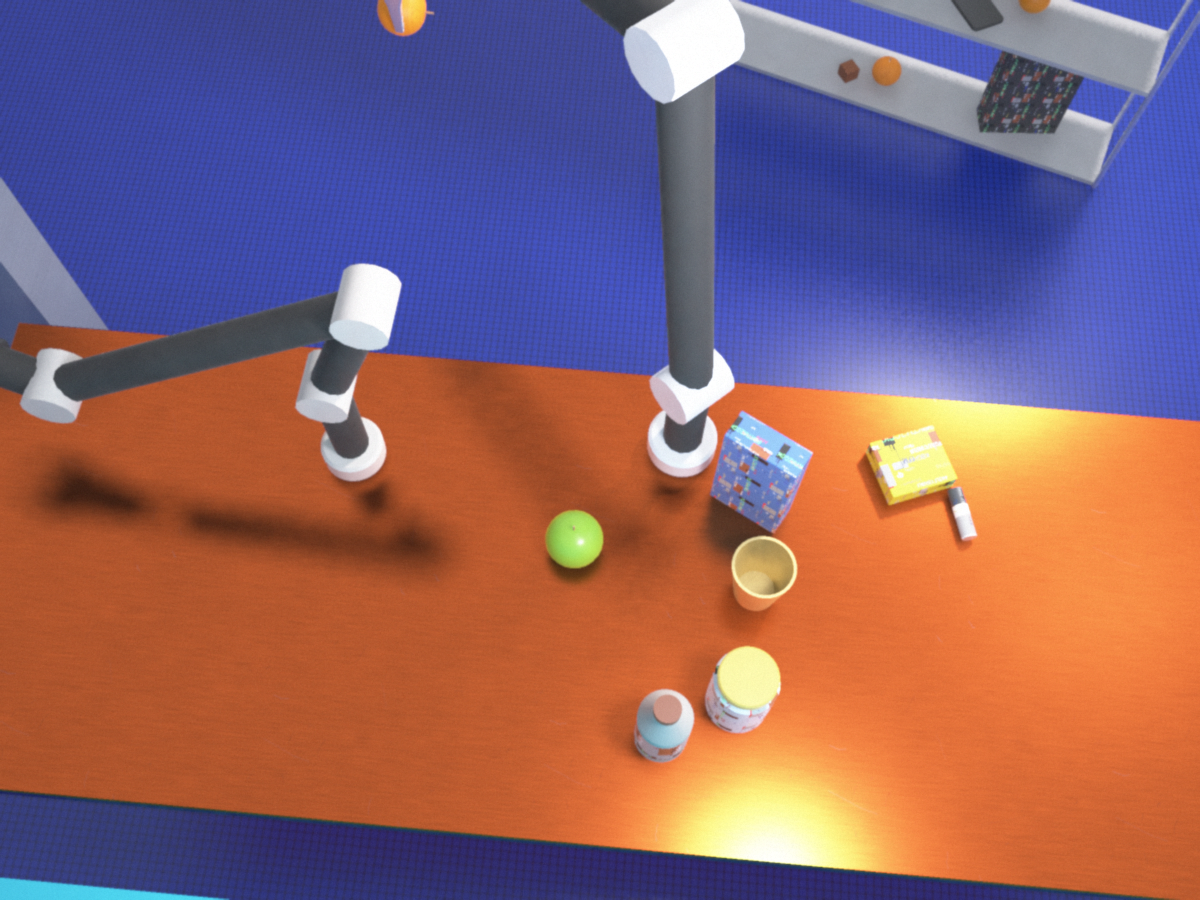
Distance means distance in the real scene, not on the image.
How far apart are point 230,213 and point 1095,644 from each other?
1831 millimetres

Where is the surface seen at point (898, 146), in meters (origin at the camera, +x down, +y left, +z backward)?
(-0.637, -0.626, -2.567)

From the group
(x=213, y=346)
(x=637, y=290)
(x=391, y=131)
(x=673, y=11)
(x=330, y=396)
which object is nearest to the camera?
(x=673, y=11)

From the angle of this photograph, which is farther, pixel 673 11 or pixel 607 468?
pixel 607 468

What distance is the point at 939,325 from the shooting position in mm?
2389

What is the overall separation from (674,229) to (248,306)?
57.81 inches

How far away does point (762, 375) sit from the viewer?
2.339 m

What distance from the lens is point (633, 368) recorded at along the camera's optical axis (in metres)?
2.342

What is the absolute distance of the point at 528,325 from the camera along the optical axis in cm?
237.9

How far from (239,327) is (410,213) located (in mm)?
1303

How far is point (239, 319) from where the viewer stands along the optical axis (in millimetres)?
1240

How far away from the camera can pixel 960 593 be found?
147.3cm

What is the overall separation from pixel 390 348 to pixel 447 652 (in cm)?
104.0

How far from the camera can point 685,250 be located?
3.785 feet

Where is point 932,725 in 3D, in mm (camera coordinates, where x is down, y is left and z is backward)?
(317, -382, -1407)

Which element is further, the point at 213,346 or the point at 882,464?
the point at 882,464

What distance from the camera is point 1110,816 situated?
1367mm
